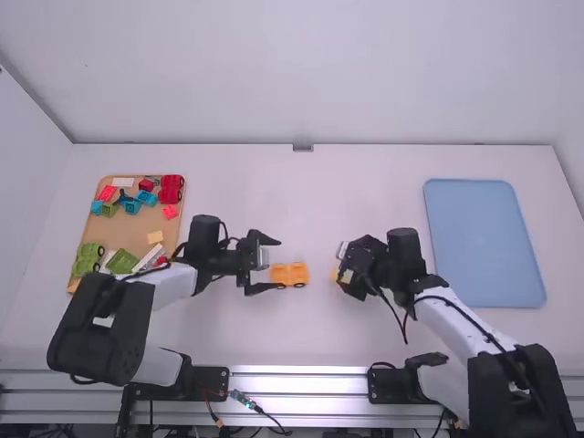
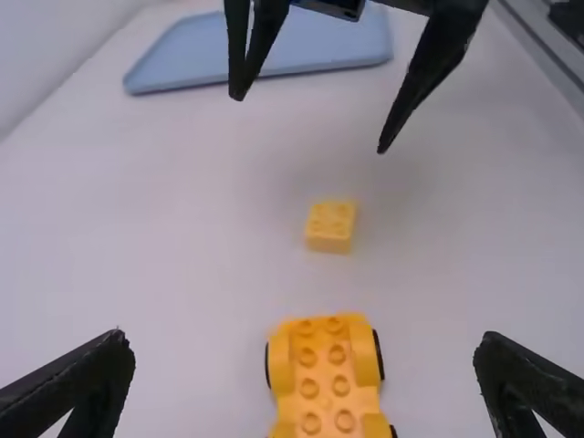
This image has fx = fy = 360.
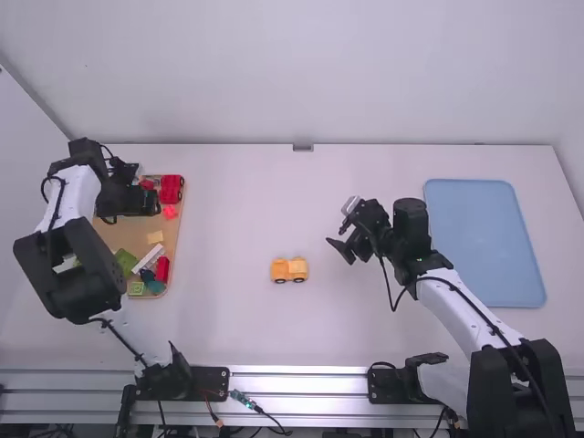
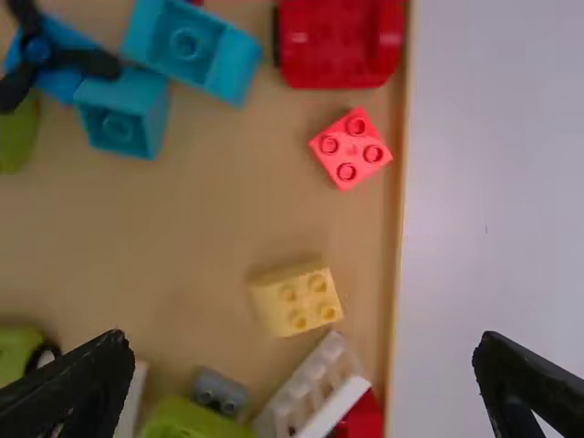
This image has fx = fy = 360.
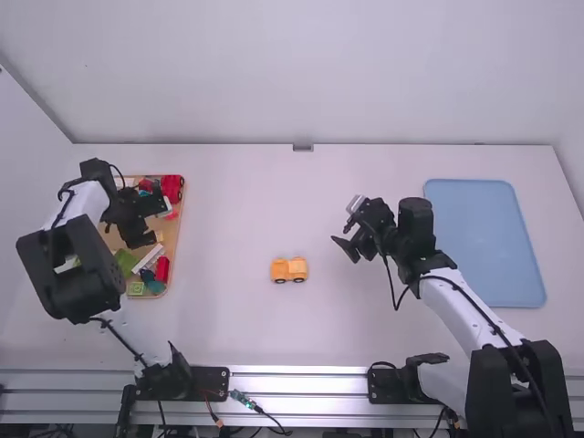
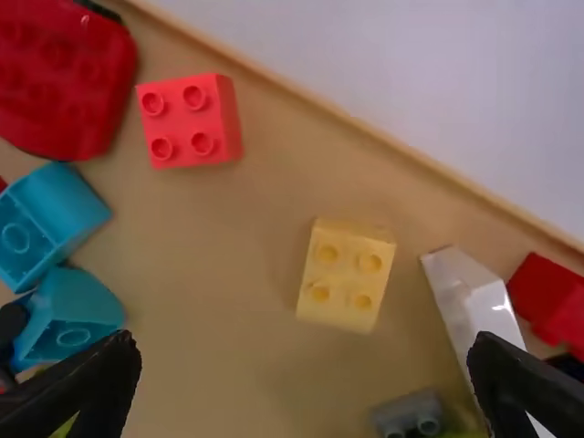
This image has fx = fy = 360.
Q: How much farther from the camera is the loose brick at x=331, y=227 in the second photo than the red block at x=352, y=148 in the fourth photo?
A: 6.6 cm
